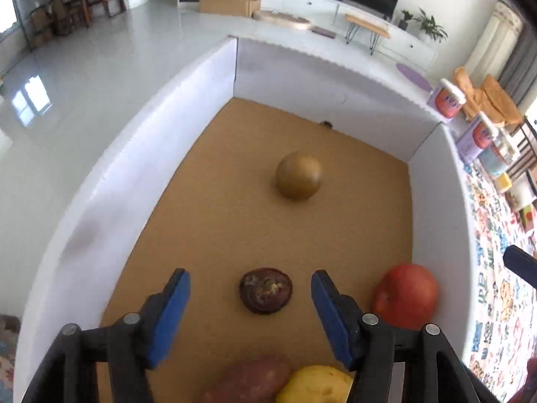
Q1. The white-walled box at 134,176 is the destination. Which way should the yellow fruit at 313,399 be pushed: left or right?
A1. Left

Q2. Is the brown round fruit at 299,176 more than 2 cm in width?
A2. Yes

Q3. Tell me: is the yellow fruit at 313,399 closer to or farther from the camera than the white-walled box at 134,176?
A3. Closer

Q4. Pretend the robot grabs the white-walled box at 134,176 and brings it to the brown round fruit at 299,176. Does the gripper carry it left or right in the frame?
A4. Right

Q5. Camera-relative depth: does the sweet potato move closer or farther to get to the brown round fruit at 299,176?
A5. Farther

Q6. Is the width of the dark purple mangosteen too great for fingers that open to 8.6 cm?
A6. No

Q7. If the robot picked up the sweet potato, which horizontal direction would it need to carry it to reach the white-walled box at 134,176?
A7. Left

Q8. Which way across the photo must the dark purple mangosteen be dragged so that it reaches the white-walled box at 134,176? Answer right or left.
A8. Left

